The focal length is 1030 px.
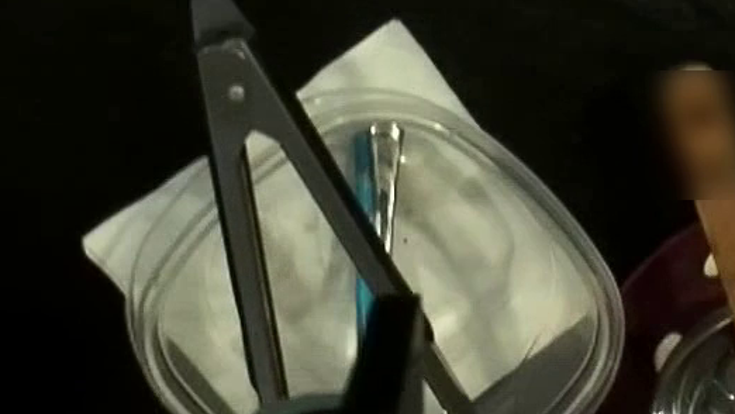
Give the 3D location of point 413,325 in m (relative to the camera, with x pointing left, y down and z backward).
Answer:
(-0.007, 0.017, -0.146)

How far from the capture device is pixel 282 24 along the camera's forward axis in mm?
424

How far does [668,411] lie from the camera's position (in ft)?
1.46

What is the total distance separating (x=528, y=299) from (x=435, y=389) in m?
0.11

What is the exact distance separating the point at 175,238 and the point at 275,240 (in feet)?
0.30

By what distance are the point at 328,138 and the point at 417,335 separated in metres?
0.29

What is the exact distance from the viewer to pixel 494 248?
1.490 ft

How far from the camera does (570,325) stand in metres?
0.46

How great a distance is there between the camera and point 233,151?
33.0 cm

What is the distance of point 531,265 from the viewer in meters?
0.46

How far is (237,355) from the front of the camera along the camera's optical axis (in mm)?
471

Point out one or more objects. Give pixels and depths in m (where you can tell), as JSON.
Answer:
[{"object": "clear container", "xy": [608, 320]}, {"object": "white napkin", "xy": [389, 61], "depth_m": 0.423}, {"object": "partly hidden silver spoon", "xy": [389, 168], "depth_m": 0.435}]

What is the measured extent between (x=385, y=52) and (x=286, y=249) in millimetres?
97

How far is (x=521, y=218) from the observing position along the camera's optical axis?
44.8cm

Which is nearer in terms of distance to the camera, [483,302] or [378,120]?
[378,120]

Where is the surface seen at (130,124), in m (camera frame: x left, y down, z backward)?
(0.095, -0.033, -0.438)
